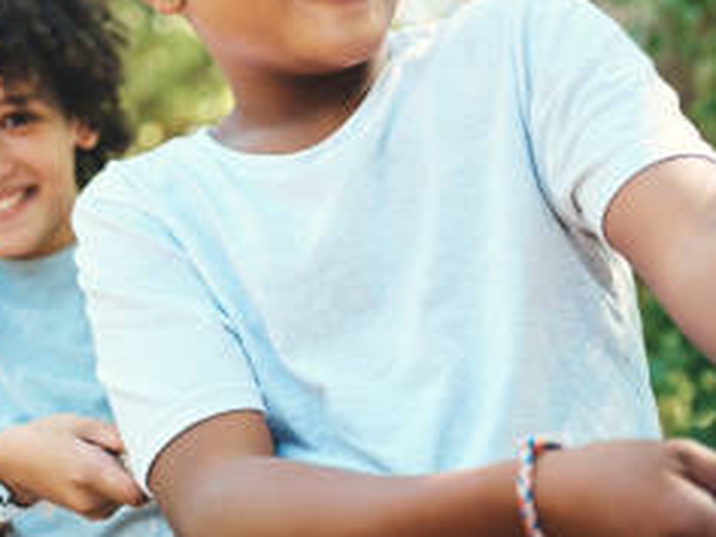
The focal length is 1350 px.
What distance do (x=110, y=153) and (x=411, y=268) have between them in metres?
1.36

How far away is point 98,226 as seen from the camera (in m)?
1.64

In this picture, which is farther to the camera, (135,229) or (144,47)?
(144,47)

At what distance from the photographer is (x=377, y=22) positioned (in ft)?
5.27

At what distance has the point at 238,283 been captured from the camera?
157 cm

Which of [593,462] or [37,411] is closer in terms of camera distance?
[593,462]

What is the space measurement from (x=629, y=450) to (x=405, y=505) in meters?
0.21

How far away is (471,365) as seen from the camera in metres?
1.45

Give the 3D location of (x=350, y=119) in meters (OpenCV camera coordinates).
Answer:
(-0.01, -0.17, 1.58)

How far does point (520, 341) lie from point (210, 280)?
37 cm

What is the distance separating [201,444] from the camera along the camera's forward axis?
1.43 m

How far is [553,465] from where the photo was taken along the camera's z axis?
3.73 feet

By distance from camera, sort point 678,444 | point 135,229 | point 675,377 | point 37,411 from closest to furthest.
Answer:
point 678,444
point 135,229
point 37,411
point 675,377

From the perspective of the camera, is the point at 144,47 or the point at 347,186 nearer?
the point at 347,186

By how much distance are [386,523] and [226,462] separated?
0.23 m

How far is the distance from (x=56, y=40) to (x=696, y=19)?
2.05 m

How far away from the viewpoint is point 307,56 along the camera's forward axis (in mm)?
1610

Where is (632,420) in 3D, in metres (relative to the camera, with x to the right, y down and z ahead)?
(0.28, 0.16, 1.50)

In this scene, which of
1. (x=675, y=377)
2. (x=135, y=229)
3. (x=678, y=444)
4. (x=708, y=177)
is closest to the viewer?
(x=678, y=444)

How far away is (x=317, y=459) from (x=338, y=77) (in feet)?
1.56

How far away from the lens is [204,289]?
1567mm

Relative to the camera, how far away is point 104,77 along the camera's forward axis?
8.43 ft

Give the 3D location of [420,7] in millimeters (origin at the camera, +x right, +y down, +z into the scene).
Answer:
(253, -1061, 5508)
